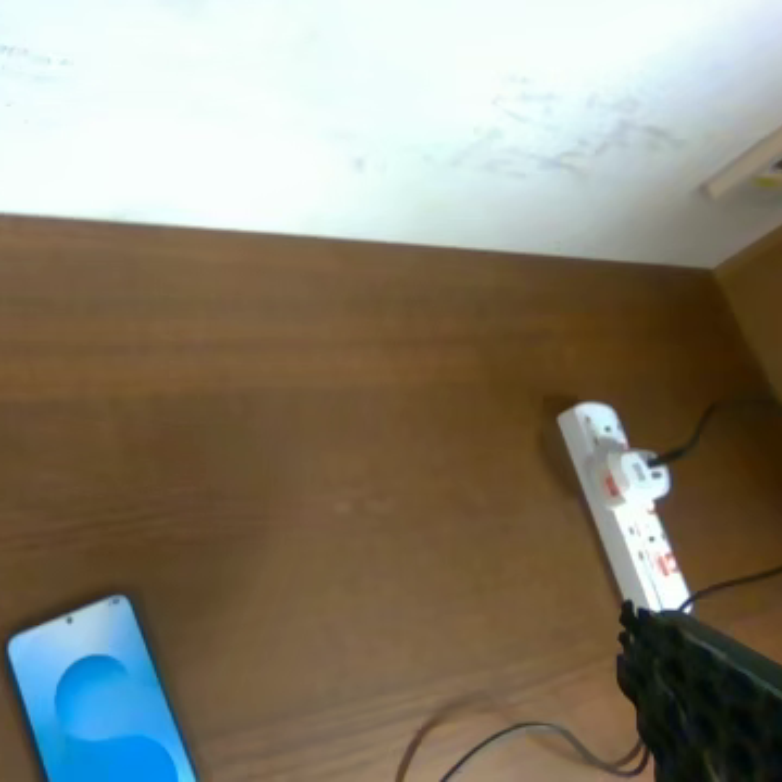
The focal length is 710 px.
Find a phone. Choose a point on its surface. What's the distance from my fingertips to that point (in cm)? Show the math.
Where the fingertips would meet: pixel (310, 641), depth ≈ 9.5 cm
Phone: pixel (107, 737), depth ≈ 39.3 cm
Forward = object depth - fingertip depth = 39.3 - 9.5 = 29.8 cm
Right of the fingertips ≈ -11.7 cm
Down from the fingertips ≈ 16.0 cm
Total distance = sqrt(forward^2 + right^2 + down^2) = sqrt(29.8^2 + (-11.7)^2 + 16.0^2) = 35.8 cm
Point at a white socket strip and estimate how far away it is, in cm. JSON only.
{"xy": [648, 574], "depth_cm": 62.1}
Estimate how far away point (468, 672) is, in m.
0.52
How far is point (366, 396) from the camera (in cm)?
59.4
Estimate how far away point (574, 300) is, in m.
0.79
